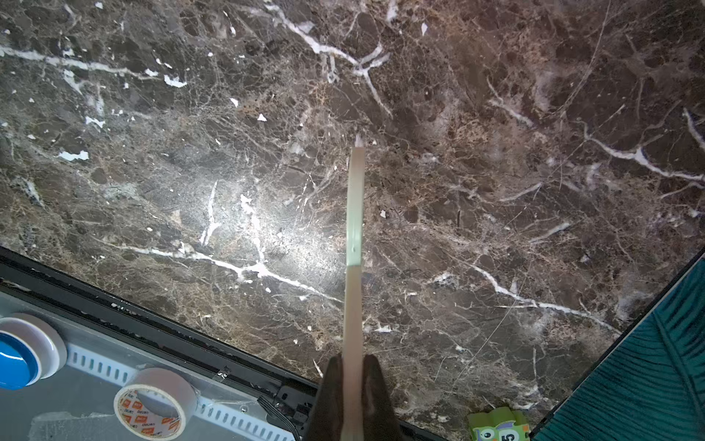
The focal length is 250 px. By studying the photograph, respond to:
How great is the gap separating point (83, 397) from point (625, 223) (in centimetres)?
69.9

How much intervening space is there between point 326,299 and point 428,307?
0.393ft

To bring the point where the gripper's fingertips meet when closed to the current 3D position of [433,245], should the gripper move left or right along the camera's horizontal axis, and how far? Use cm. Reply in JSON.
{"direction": "right", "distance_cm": 9.2}

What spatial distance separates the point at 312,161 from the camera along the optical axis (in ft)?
0.819

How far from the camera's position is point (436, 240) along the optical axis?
0.268m

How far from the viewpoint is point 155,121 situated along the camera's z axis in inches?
9.60

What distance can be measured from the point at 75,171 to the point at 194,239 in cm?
13.4

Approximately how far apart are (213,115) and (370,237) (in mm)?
194

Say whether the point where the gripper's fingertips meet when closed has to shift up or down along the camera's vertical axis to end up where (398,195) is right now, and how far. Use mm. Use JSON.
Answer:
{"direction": "up", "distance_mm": 83}

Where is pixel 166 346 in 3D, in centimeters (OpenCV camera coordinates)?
(-23.6, 14.1, 31.9)

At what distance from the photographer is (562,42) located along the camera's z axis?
214mm

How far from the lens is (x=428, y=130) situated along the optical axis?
0.238m

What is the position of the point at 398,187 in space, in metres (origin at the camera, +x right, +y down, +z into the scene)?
(0.050, -0.040, 0.253)

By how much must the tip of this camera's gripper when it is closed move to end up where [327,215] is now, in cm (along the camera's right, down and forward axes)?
(-2.2, -6.4, 17.0)

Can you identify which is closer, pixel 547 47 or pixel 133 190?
pixel 547 47

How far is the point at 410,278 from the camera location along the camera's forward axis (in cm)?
28.1

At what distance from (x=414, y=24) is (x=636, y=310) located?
0.376 m

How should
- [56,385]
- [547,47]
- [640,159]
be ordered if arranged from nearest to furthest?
[547,47]
[640,159]
[56,385]

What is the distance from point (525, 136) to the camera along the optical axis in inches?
9.28

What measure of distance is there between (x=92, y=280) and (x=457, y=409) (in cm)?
48.5

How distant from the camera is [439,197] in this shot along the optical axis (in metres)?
0.255

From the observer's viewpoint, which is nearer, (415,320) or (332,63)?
(332,63)

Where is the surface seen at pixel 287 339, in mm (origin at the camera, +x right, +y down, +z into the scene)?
(-77, 129, 310)

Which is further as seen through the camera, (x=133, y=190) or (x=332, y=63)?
(x=133, y=190)

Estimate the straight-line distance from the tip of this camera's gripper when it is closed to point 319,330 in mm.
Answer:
223

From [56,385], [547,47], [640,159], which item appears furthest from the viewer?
[56,385]

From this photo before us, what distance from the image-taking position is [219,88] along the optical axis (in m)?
0.234
